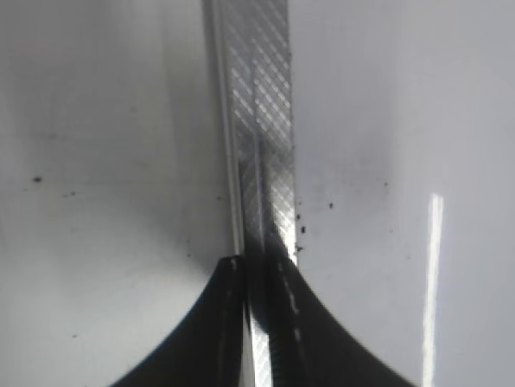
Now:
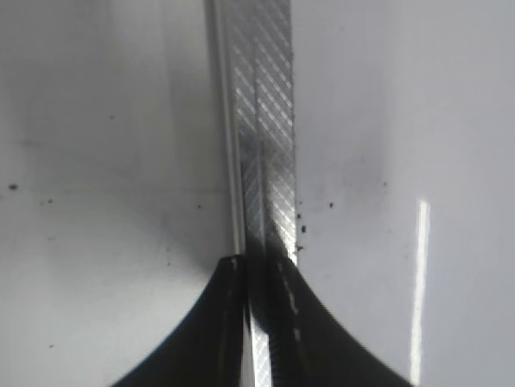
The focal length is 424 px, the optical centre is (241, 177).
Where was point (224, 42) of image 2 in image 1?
[221, 43]
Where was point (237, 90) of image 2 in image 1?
[234, 91]
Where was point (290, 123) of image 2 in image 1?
[289, 123]
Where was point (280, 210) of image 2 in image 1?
[279, 211]
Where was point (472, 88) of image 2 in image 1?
[474, 86]
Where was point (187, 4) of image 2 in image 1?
[184, 5]
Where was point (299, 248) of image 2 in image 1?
[299, 248]
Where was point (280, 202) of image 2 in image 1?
[279, 203]
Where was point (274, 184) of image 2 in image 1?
[273, 185]
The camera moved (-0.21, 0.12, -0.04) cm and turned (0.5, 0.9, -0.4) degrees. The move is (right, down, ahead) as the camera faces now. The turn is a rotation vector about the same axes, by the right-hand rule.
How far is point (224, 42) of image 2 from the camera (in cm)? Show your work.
Same point in image 1: (221, 43)
Lens distortion: small
Without the rotation = (221, 43) rotated by (-0.5, -0.9, 0.4) degrees = (215, 47)
Shift in x = 215 - 224 = -9 px, too small to triangulate
Estimated depth: about 10.6 cm
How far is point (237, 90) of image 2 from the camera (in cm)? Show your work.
Same point in image 1: (234, 91)
Lens distortion: small
Without the rotation = (234, 91) rotated by (-0.5, -0.9, 0.4) degrees = (228, 95)
Shift in x = 228 - 237 = -9 px, too small to triangulate
Estimated depth: about 10.6 cm
